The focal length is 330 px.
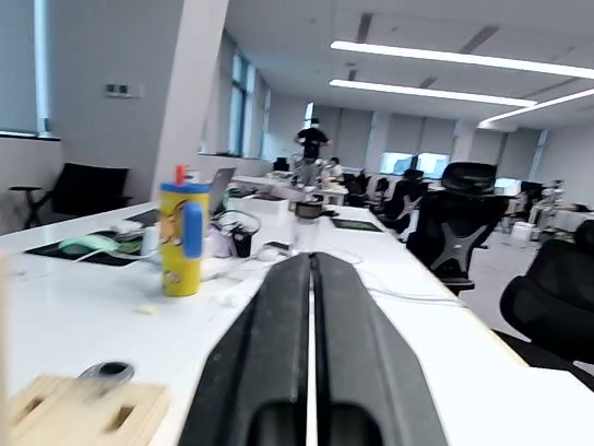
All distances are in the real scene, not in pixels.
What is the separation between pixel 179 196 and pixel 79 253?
0.399 m

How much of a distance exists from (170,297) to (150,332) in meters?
0.129

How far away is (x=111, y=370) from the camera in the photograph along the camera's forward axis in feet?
1.259

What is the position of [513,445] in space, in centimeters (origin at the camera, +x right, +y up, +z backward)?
(23.2, -23.8, -33.1)

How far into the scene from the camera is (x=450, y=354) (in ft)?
1.668

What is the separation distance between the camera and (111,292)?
610 millimetres

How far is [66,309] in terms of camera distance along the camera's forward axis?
1.727ft

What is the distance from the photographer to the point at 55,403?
29.5 cm

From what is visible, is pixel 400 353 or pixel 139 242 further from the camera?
pixel 139 242

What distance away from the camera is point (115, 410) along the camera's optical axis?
29.5 cm

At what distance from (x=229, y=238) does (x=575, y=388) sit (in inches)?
30.04

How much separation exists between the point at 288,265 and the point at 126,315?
0.542 metres

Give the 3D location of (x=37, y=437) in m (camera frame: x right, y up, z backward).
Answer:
(-0.211, -0.175, -0.257)

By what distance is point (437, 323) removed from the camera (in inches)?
24.46

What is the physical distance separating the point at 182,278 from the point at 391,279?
521 mm

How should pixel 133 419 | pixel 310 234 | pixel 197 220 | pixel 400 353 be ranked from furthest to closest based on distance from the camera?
pixel 310 234 > pixel 197 220 > pixel 133 419 > pixel 400 353

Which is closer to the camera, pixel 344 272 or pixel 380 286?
pixel 344 272

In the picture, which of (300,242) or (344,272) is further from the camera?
(300,242)

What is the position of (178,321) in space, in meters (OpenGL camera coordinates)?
(-0.190, -0.159, -0.523)

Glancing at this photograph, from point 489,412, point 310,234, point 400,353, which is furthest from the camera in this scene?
point 310,234

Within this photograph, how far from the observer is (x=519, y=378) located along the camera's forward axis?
45.9 centimetres

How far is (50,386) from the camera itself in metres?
0.315

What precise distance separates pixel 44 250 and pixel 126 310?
1.318 ft
